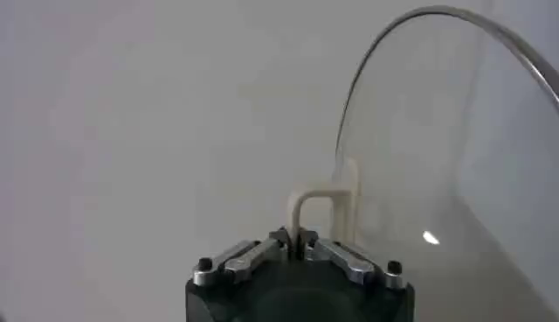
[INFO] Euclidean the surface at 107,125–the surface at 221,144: 8.0 inches.
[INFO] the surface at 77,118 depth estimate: 19.8 inches.
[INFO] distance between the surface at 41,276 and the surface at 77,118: 11.4 inches.
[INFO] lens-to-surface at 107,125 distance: 19.7 inches.
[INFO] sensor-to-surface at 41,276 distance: 20.3 inches.
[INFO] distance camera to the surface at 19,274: 20.4 inches.
